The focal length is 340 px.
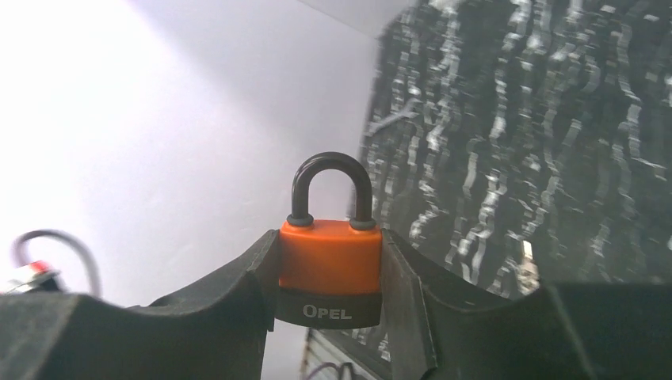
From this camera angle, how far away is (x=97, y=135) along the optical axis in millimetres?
627

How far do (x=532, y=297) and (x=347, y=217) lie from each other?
2.491 feet

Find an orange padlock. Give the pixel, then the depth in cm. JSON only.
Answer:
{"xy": [329, 265], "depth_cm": 13.2}

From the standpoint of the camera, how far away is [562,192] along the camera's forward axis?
0.34 meters

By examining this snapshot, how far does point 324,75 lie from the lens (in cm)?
83.2

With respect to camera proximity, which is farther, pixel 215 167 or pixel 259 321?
pixel 215 167

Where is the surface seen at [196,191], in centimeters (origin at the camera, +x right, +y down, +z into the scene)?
(-28.4, -0.3, 69.4)

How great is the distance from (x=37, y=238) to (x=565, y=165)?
790mm

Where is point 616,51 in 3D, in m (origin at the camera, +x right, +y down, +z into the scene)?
(0.274, -0.139, 0.332)

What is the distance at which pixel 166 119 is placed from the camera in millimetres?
678

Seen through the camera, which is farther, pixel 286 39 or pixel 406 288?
pixel 286 39

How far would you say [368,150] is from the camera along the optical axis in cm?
75.3

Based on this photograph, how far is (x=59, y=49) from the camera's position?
0.61 meters

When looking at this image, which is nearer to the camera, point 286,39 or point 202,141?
point 202,141

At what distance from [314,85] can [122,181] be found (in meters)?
0.46

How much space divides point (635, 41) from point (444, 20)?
0.35 meters

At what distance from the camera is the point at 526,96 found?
1.357 feet

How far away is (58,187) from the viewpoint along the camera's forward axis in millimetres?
597
